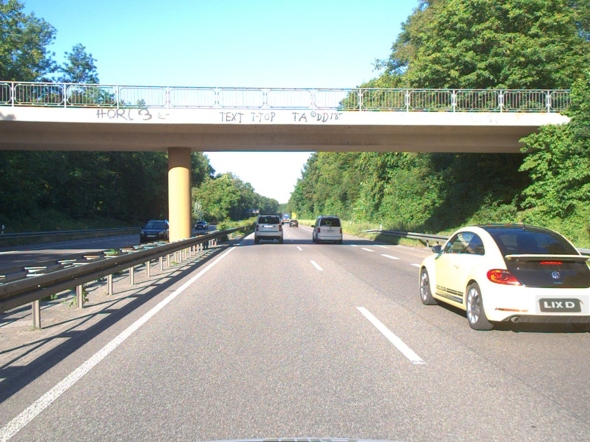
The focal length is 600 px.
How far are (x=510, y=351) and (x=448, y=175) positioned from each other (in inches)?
1251

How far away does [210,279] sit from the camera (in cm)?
1504

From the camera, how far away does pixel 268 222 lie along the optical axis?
121 ft

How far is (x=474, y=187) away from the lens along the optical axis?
118ft

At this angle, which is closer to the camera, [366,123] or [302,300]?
[302,300]

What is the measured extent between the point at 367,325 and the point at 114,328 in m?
3.59

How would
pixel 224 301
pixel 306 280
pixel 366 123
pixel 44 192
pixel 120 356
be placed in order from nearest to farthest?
1. pixel 120 356
2. pixel 224 301
3. pixel 306 280
4. pixel 366 123
5. pixel 44 192

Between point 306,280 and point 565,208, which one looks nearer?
point 306,280

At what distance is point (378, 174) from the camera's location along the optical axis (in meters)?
61.6

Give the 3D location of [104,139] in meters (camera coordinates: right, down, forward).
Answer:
(-8.63, -3.51, 26.64)

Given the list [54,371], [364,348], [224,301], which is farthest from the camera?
[224,301]

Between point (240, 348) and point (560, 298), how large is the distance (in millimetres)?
3808

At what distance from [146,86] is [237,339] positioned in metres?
19.7

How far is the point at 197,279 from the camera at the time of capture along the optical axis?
14887 millimetres

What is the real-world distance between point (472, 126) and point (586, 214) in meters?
6.79

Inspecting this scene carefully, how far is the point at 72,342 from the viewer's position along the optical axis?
7.33 meters

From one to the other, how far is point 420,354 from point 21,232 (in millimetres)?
46074

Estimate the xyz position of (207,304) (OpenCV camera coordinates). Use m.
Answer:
(-1.58, 1.43, 10.64)

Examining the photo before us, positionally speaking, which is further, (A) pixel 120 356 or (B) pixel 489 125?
(B) pixel 489 125

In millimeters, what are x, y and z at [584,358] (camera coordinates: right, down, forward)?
(3293, 1497, 6885)

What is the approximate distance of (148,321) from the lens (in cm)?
880

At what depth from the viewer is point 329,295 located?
1214cm

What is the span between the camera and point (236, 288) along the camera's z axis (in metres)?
13.3
